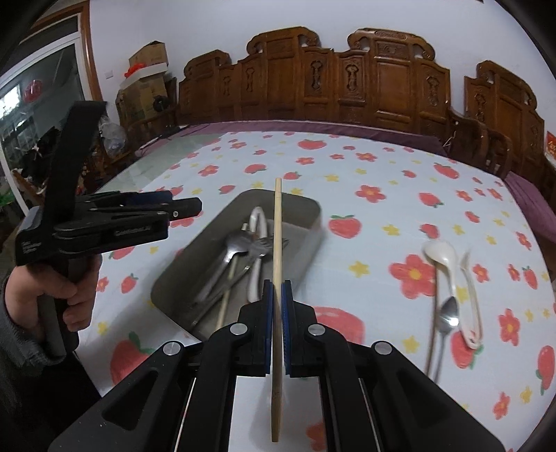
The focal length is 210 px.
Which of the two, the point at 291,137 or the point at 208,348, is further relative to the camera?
the point at 291,137

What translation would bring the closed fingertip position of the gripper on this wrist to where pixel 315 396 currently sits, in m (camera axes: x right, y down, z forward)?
(0.034, 0.109, 0.020)

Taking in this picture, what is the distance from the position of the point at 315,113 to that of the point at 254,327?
133.9 centimetres

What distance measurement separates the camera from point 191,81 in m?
1.409

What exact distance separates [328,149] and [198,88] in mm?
1570

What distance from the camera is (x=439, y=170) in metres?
0.408

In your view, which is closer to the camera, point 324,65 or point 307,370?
point 307,370

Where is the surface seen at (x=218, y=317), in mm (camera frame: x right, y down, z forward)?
(-66, 92, 220)

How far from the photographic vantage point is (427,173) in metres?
0.399

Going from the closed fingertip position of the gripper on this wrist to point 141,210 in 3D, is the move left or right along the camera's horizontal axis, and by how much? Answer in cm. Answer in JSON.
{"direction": "left", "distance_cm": 9.7}

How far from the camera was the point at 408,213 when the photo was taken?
1.011 ft

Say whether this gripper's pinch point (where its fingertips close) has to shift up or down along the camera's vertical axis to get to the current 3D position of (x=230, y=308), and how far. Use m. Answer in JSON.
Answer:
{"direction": "down", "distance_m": 0.047}

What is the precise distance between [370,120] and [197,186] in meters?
1.054

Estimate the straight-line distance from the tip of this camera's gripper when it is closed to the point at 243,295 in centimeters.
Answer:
12.0

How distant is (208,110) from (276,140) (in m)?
1.271

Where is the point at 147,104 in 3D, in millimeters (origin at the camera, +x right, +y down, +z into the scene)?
(-1140, -1147, 1376)

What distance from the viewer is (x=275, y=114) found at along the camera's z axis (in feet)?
4.149

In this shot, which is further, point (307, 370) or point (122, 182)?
point (122, 182)

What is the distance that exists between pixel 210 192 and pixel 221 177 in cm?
6.5

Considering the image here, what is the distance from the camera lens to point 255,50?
1074 millimetres

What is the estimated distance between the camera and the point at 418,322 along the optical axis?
0.181 m

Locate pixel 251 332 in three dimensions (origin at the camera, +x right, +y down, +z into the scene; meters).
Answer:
(-0.010, 0.039, 0.079)

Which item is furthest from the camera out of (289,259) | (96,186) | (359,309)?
(96,186)

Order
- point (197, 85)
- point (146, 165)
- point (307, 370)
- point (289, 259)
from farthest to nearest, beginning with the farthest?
point (197, 85) > point (146, 165) > point (289, 259) > point (307, 370)

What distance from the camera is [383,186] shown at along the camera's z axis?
0.373 metres

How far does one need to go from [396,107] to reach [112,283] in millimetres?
1379

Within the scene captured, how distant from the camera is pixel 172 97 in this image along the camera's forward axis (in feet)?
5.211
